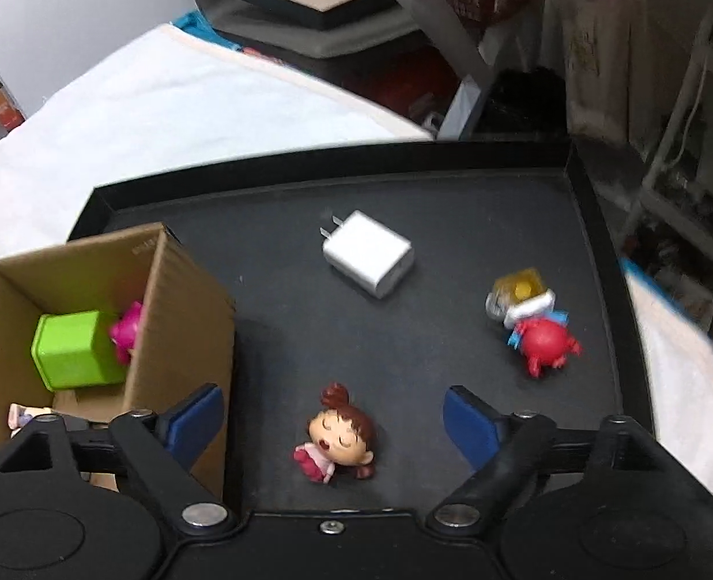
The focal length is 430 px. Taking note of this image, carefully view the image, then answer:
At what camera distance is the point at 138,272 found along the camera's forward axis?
211mm

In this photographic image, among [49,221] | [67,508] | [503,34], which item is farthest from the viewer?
[503,34]

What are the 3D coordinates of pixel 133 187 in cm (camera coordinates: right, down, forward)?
(-19.0, -8.8, 32.6)

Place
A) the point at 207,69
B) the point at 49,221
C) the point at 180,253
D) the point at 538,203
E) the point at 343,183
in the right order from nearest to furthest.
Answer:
the point at 180,253 < the point at 538,203 < the point at 343,183 < the point at 49,221 < the point at 207,69

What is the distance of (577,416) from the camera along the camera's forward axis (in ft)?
0.678

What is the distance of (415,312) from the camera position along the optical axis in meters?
0.254

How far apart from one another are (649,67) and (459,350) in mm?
465

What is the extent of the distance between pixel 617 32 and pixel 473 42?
211 mm

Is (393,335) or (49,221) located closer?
(393,335)

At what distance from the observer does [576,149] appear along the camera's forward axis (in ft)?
0.867

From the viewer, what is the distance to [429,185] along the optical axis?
0.988ft

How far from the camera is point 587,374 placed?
21.7 centimetres

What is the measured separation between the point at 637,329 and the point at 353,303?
0.553ft

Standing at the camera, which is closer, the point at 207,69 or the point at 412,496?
the point at 412,496

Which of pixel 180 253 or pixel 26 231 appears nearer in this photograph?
pixel 180 253

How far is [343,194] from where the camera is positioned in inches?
12.20

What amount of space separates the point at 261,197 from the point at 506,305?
0.654 ft

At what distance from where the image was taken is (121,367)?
0.772ft

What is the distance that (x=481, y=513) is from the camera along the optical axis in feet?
0.188

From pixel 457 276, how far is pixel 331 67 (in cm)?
37.6

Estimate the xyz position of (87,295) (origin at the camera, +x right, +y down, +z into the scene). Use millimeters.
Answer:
(-165, 3, 227)

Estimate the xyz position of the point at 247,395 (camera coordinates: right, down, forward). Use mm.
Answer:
(-64, 62, 242)

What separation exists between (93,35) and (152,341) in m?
1.605
